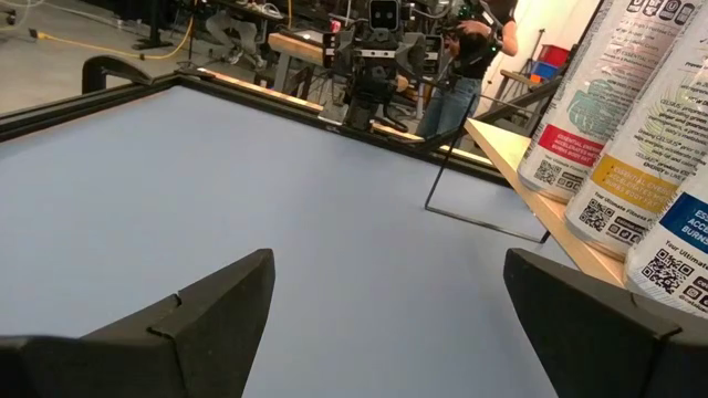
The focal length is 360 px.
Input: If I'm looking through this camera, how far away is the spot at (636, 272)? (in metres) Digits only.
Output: 0.181
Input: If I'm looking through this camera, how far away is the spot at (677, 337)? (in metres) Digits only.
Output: 0.057
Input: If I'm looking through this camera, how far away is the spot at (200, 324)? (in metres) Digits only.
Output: 0.066
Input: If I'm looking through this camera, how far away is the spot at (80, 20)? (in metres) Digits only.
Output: 3.912
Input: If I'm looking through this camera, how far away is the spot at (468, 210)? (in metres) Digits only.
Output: 0.640
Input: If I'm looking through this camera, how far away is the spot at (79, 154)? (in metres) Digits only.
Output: 0.415
